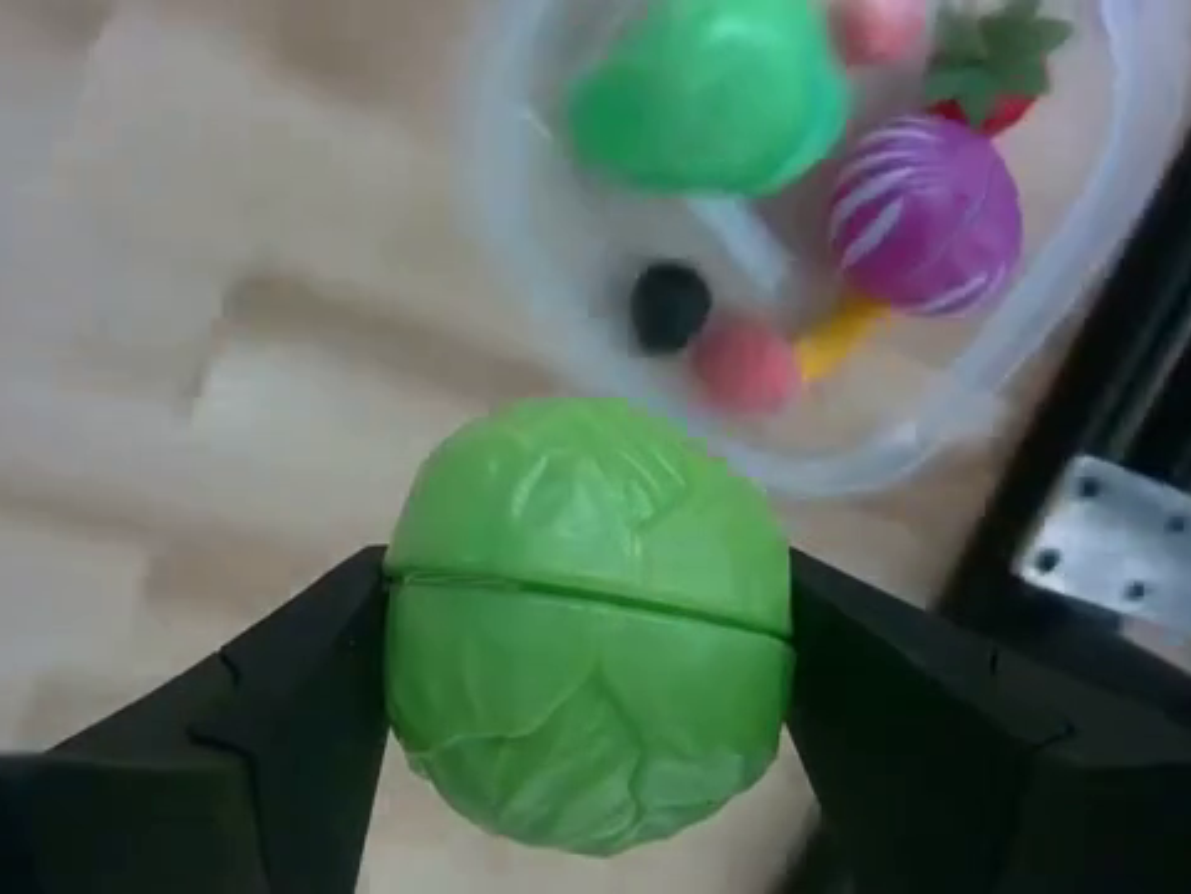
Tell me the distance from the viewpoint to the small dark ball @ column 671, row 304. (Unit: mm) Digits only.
239
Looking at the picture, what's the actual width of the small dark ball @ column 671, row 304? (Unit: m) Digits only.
0.025
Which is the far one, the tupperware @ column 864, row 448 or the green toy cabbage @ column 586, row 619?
tupperware
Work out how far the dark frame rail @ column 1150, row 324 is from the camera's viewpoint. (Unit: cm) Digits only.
28.2
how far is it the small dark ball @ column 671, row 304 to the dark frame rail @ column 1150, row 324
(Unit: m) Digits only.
0.183
